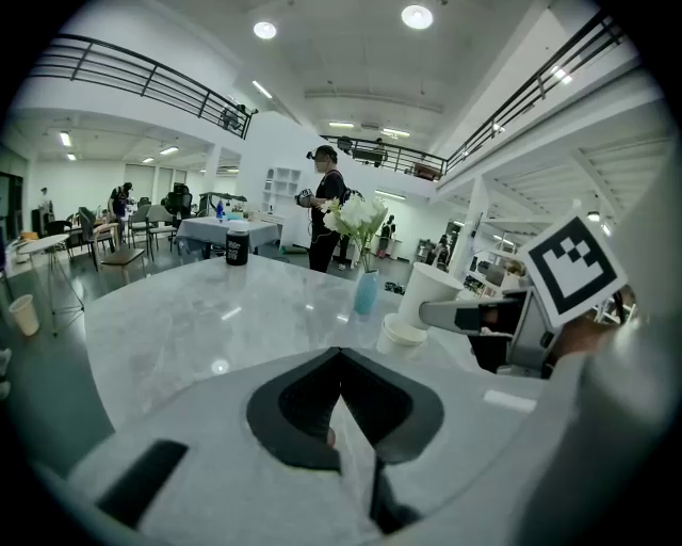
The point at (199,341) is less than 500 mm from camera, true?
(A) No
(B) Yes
(B) Yes
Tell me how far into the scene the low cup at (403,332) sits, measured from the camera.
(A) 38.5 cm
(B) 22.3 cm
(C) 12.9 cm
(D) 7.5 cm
(B) 22.3 cm
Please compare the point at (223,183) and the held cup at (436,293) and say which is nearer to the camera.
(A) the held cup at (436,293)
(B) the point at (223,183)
(A) the held cup at (436,293)
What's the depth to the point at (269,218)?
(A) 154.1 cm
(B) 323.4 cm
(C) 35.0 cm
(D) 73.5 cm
(B) 323.4 cm
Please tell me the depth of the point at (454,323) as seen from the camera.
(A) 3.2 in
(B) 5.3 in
(B) 5.3 in
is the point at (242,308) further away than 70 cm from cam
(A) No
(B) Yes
(A) No
